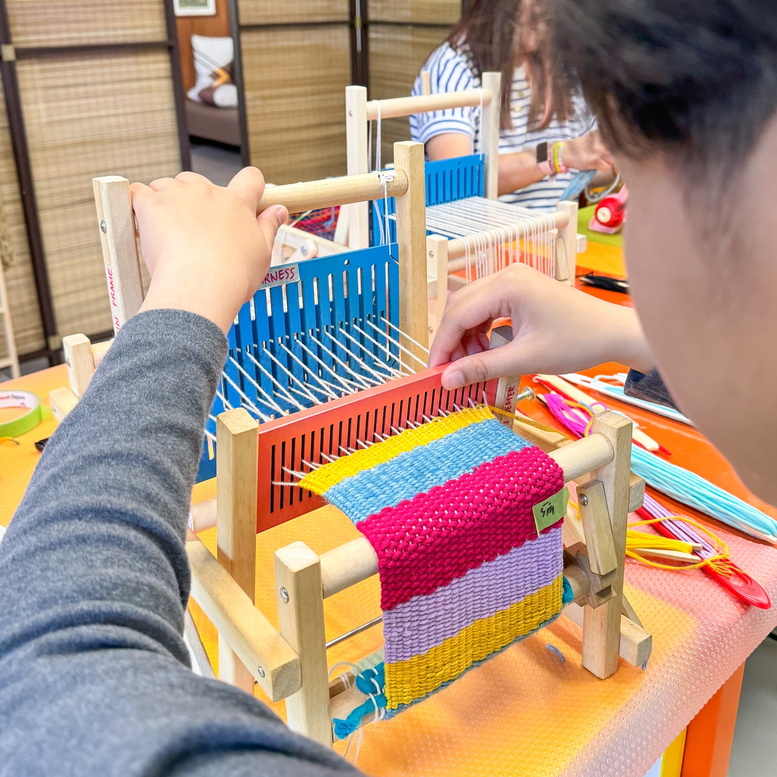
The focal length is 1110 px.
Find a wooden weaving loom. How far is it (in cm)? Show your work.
Pixel: (333, 436)
Edge pixels: (95, 185), (598, 674)
Span in the image = √((598 − 95)² + (674 − 185)²) = 702 px
Physical span ≈ 46.6 cm
Distance = focal length × physical span / span in the image = 1110 × 46.6 / 702 = 73.7 cm
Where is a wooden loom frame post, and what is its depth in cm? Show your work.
Pixel: (237, 520)
Edge pixels: (237, 685), (239, 408)
Span in the image = √((239 − 237)² + (685 − 408)²) = 277 px
Physical span ≈ 17.5 cm
Distance = focal length × physical span / span in the image = 1110 × 17.5 / 277 = 70.1 cm
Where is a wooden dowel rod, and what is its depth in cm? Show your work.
Pixel: (366, 560)
Edge pixels: (322, 579), (609, 443)
Span in the image = √((609 − 322)² + (579 − 443)²) = 318 px
Physical span ≈ 19.1 cm
Distance = focal length × physical span / span in the image = 1110 × 19.1 / 318 = 66.7 cm
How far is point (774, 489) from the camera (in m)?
0.46
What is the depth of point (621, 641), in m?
0.81
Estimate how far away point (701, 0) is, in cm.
40.7
